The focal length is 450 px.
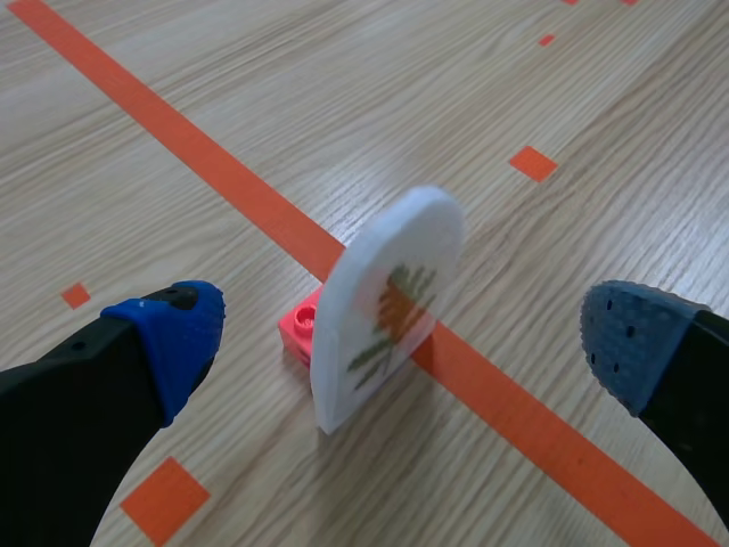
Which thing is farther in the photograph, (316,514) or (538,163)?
(538,163)

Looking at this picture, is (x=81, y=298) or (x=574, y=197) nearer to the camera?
(x=81, y=298)

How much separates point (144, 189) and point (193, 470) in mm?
131

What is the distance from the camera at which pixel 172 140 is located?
0.225 meters

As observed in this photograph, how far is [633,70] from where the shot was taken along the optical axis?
0.896ft

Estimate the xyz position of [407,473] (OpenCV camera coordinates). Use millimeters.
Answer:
(13, 63, 146)

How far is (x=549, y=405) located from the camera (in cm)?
16.0

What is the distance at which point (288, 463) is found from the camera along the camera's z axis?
0.147 m

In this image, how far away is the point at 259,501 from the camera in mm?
140

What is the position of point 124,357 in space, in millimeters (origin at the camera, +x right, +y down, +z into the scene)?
(-43, 13, 79)

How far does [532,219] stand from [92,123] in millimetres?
226

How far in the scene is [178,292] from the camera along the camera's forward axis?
0.309ft

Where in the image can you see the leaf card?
(385, 302)

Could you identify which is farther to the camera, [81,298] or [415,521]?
[81,298]

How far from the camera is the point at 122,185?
8.20 inches

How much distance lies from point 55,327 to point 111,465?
0.120 metres

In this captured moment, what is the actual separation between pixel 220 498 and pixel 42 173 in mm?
176

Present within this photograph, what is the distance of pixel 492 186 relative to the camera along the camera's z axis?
0.216 meters
